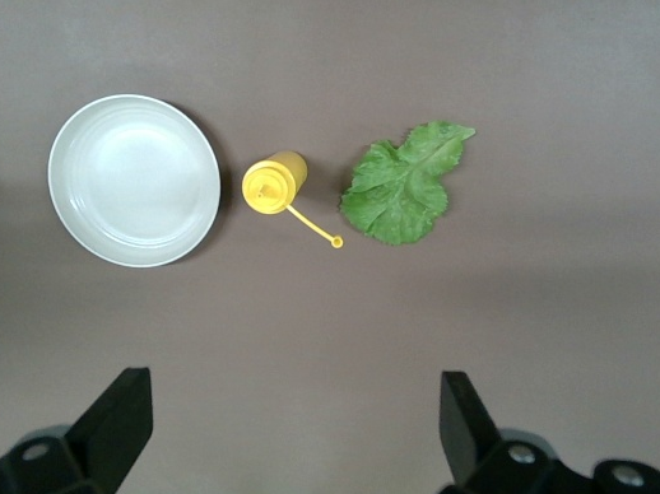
Is it accurate to tell a viewer of this photo that the yellow bottle at (272, 182) sits on the left side of the leaf? yes
Sliding the leaf straight sideways in the image until it meets the yellow bottle at (272, 182), which direction would it travel: left or right? left
